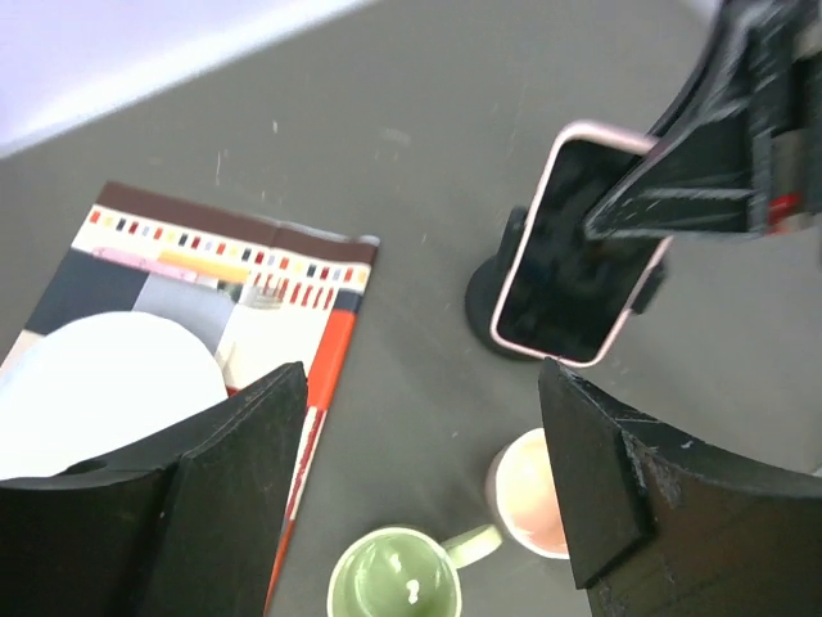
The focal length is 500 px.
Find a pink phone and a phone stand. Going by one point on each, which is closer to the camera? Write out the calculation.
Pink phone: pixel (572, 288), depth ~ 29.9 cm
Phone stand: pixel (483, 289), depth ~ 48.5 cm
Comparison: 29.9 < 48.5
Closer to the camera: pink phone
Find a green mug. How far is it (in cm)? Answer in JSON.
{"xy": [394, 572], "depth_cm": 40.1}
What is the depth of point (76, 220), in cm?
52.3
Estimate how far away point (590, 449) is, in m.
0.102
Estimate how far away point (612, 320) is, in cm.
30.4
